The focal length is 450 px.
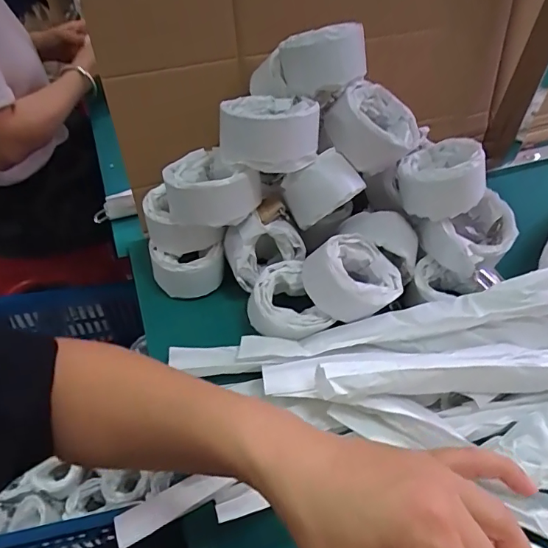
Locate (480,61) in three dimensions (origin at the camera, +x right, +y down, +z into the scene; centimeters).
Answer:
(31.7, -32.6, 69.4)

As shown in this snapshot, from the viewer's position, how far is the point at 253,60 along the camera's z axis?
0.575 m

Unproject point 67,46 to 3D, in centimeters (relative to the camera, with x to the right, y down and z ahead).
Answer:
(-45.2, -49.8, 98.9)

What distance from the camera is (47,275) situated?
102.4 centimetres

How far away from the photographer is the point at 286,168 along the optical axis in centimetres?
44.9

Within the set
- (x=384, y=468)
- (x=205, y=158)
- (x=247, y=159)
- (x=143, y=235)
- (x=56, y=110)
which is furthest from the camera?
(x=56, y=110)

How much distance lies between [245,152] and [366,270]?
0.603ft

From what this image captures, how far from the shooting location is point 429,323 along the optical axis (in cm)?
45.0

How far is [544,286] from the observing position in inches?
17.62

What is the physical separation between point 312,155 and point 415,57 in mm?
335

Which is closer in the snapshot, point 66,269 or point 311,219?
point 311,219

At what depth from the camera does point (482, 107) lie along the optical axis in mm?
740

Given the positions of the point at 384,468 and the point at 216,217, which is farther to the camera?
the point at 216,217

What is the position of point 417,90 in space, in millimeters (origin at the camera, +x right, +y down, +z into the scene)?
(231, -295, 726)

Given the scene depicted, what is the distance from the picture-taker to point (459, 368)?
1.254 ft

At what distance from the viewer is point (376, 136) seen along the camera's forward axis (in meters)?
0.483

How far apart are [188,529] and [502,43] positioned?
75.5 cm

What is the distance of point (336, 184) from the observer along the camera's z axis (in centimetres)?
46.9

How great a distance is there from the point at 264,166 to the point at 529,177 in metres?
0.534

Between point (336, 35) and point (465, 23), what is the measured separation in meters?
0.321

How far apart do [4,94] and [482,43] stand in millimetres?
721

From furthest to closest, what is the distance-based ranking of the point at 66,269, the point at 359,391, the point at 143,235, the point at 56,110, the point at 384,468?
the point at 66,269 > the point at 56,110 > the point at 143,235 > the point at 359,391 > the point at 384,468

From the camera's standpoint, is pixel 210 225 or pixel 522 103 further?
pixel 522 103
